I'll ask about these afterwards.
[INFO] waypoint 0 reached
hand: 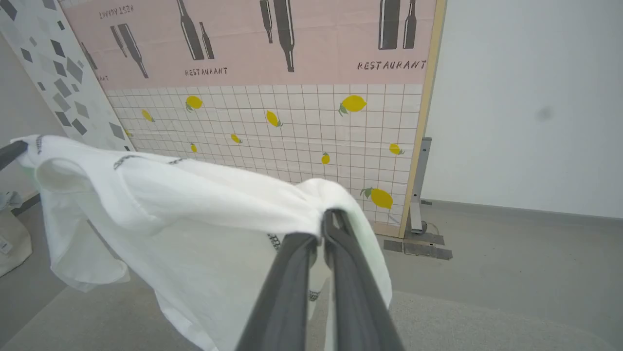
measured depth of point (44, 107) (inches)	46.4
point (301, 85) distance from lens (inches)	28.5
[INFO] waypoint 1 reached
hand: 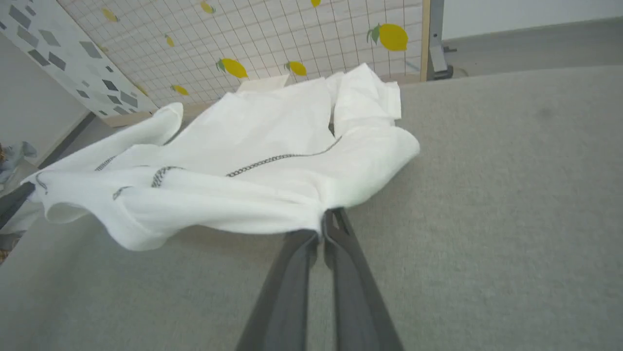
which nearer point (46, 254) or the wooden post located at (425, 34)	point (46, 254)
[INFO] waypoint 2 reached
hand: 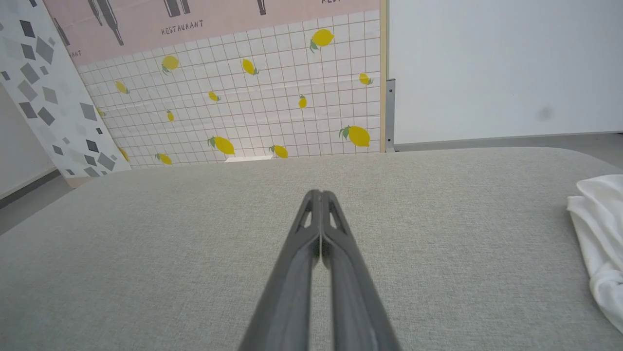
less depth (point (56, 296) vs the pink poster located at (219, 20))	point (56, 296)
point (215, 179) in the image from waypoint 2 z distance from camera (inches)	17.0
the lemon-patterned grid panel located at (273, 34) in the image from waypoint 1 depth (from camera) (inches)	30.7
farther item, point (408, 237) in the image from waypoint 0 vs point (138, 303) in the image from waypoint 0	point (408, 237) in the image from waypoint 0
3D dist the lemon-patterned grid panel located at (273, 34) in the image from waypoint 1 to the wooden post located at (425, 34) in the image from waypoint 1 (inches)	18.3
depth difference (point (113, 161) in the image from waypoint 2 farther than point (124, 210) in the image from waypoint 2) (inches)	32.3
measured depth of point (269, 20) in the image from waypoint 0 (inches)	25.4
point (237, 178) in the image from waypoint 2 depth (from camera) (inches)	16.5
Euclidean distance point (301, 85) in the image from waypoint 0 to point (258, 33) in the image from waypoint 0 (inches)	7.3
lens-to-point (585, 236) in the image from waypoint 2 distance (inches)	8.5
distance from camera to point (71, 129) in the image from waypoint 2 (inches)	45.0
